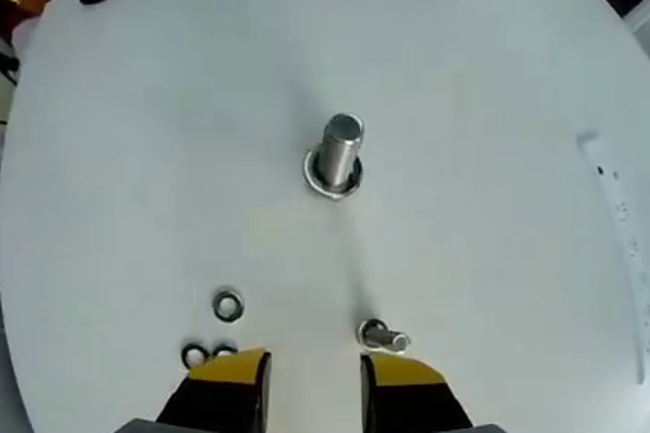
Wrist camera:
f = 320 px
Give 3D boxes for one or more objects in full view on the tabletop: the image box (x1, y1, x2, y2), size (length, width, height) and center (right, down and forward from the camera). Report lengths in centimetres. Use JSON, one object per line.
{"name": "small metal bolt", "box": [316, 114, 364, 191], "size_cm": [1.9, 1.8, 6.8], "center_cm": [0.6, -3.1, 18.3]}

